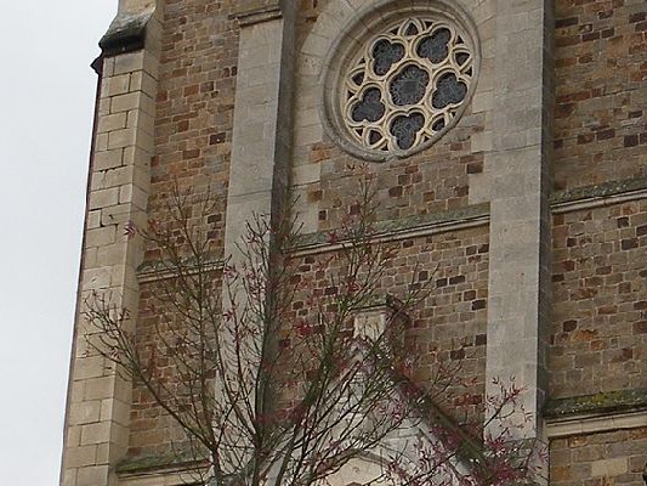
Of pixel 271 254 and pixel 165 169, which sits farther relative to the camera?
pixel 165 169

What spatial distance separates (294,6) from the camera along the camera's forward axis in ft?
68.7

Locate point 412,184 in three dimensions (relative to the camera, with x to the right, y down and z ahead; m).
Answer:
(0.70, -0.47, 19.75)

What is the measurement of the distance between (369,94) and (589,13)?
210 centimetres

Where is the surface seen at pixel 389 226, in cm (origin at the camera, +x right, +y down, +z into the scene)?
(51, -13, 1960)

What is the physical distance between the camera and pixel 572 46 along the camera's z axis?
1947 centimetres

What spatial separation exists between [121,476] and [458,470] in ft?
10.6

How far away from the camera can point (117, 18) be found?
2185 centimetres

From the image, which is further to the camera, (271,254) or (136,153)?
(136,153)

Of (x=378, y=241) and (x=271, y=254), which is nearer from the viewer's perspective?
(x=271, y=254)

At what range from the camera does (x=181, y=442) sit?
19735mm

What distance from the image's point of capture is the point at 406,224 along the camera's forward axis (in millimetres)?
19522

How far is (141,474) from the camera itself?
65.1ft

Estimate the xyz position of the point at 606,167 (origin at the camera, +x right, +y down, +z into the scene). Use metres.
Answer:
(2.14, -0.58, 18.86)

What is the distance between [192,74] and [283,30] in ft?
3.35

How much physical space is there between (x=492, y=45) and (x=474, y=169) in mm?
1099

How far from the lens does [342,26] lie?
2070 cm

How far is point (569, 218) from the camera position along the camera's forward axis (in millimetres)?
18846

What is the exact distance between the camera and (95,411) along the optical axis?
20200 millimetres

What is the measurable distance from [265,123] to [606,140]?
3019 millimetres

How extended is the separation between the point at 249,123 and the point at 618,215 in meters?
3.50
